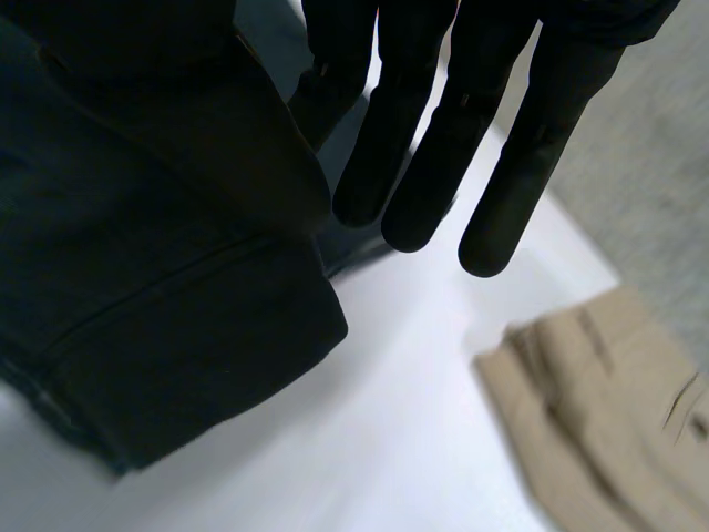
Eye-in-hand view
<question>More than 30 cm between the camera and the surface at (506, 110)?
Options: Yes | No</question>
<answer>Yes</answer>
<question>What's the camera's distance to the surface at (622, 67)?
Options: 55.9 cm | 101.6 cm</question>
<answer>55.9 cm</answer>
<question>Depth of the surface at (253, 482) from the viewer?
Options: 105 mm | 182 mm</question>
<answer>182 mm</answer>
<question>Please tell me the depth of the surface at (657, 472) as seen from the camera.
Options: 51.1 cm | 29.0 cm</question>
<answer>29.0 cm</answer>
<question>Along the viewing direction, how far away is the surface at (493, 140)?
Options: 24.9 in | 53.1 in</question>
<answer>24.9 in</answer>
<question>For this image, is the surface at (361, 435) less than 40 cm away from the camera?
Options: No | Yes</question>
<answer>Yes</answer>
